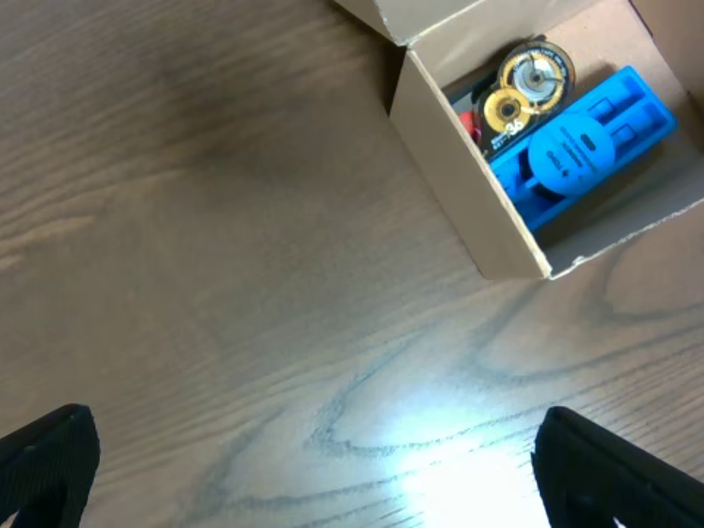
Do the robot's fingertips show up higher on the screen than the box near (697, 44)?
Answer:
No.
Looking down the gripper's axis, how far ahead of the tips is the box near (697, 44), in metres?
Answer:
It's 0.259 m.
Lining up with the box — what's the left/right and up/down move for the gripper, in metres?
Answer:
Slide 0.244 m to the right and 0.066 m up.
